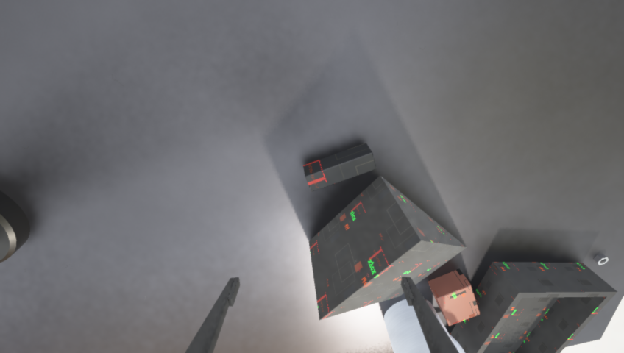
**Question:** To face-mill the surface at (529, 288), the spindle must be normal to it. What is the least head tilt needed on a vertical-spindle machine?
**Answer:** about 89°

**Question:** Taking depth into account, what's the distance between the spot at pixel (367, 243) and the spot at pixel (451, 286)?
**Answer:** about 18.4 centimetres

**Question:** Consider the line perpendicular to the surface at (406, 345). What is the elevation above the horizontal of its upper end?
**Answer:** about 2°

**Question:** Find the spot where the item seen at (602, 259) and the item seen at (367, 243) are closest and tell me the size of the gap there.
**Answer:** about 19.5 centimetres

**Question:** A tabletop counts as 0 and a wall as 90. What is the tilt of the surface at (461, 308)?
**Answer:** about 0°

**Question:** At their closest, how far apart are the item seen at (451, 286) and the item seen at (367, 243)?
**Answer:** about 0.8 centimetres

